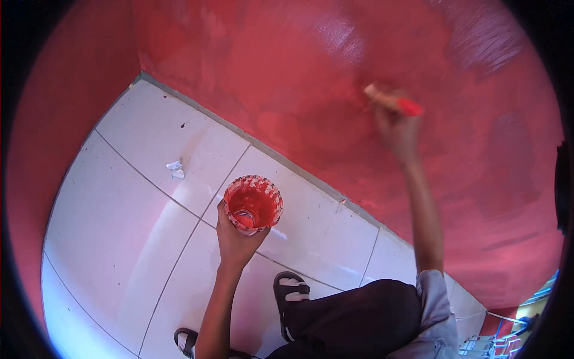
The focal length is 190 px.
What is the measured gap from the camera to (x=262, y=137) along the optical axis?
1.896 feet

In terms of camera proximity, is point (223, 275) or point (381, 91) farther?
point (223, 275)

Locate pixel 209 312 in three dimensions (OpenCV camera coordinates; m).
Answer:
(-0.141, 0.227, 0.257)

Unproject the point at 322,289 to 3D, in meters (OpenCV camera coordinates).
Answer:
(0.113, 0.334, 0.527)

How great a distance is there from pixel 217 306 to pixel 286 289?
259mm

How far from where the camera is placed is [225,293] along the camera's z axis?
0.274 meters

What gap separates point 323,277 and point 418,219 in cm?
39.1

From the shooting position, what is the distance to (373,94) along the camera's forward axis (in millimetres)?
244

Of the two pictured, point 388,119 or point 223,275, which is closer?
point 388,119

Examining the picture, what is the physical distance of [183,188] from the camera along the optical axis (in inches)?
18.81

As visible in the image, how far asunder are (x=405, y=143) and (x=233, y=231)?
311mm

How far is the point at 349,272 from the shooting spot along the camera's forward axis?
58.6 cm

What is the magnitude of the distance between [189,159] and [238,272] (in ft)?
1.259

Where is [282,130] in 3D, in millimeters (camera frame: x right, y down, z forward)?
(-15, -161, 511)

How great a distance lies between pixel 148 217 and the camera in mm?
1144

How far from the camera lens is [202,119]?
1.788ft

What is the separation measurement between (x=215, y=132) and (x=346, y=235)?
573 mm

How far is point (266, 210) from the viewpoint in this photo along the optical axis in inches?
13.13

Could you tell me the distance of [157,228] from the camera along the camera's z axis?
45.21 inches

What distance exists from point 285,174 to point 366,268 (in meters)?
0.473
